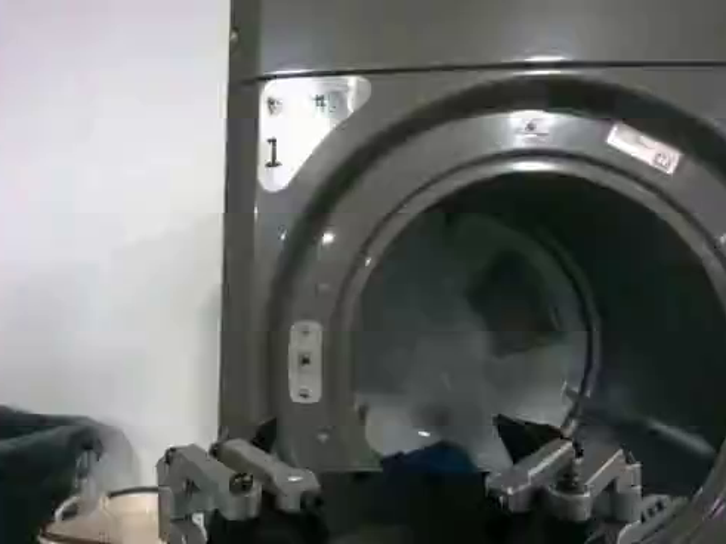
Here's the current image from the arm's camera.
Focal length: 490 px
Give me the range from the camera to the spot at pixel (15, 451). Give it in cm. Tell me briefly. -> That's 7.8cm.
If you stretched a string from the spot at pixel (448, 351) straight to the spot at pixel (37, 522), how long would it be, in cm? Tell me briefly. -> Roughly 7.5cm.
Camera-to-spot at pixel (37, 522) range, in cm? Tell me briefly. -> Roughly 8.0cm.
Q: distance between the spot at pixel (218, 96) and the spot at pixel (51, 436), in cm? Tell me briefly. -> 7.4cm or so.
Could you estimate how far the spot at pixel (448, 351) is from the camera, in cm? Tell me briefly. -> Approximately 8.9cm.
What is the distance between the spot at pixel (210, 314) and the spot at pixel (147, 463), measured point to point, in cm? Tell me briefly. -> Around 3.1cm.
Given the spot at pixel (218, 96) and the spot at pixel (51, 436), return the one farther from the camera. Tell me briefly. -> The spot at pixel (218, 96) sits farther back.
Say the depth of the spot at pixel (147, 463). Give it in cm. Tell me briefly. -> 9.5cm, roughly.
